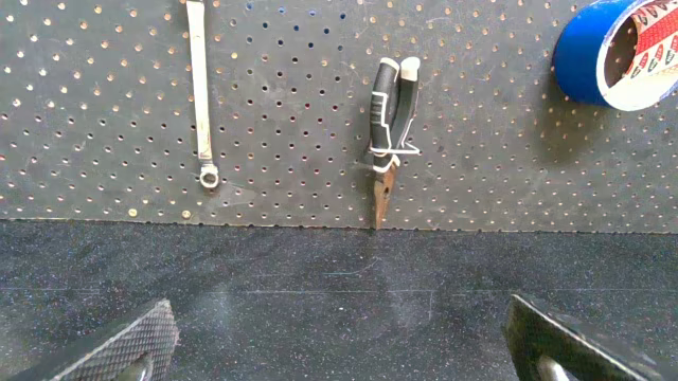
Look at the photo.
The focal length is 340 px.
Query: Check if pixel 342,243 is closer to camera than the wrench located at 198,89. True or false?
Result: false
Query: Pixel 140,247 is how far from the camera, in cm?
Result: 32.1 cm
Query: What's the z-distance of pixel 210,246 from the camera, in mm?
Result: 332 mm
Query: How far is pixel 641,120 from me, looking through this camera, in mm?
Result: 354 mm
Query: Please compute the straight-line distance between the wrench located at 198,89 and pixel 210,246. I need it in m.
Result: 0.146 m
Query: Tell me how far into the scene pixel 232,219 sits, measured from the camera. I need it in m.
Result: 0.358 m
